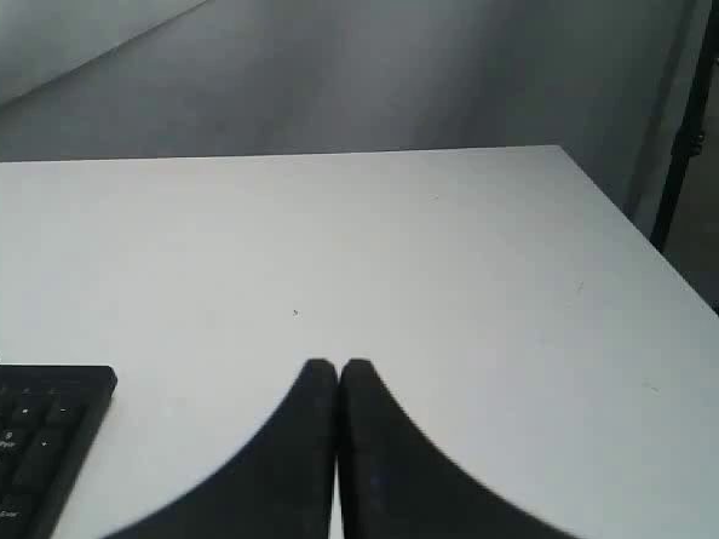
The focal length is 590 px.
The arm's lateral step to align the jaws with the keyboard located at [21, 423] is sixteen centimetres to the left.
